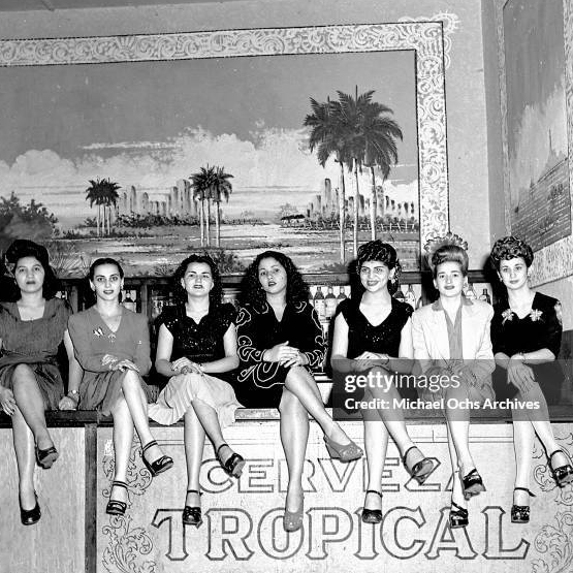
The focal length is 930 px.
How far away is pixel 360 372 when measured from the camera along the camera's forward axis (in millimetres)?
4302

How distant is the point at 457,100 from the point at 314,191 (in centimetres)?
118

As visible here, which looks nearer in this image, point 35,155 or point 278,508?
point 278,508

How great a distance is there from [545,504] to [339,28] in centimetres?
373

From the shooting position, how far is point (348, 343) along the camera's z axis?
450cm

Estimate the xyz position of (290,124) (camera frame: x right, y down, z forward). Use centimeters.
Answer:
(3, -114, 657)

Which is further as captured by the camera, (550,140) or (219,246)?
(219,246)

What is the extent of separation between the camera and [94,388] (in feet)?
14.5

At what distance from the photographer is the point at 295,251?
6.45 meters

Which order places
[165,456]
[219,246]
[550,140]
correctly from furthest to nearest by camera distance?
[219,246], [550,140], [165,456]

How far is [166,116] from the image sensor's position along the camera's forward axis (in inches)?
261

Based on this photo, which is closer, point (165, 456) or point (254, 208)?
point (165, 456)

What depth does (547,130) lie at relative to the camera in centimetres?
496

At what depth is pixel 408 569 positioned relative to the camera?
13.8 ft

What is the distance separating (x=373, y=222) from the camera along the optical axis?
646 cm

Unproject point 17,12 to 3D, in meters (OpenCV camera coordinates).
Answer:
(-1.95, -1.98, 6.72)

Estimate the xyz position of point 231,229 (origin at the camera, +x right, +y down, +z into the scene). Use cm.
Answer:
(-38, -40, 651)

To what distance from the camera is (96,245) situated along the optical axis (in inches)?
258

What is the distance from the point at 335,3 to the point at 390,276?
2758 mm

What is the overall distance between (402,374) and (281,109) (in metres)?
2.86

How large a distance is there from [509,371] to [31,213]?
378 centimetres

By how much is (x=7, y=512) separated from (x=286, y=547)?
1.29 metres

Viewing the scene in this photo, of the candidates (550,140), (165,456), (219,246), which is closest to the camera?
(165,456)
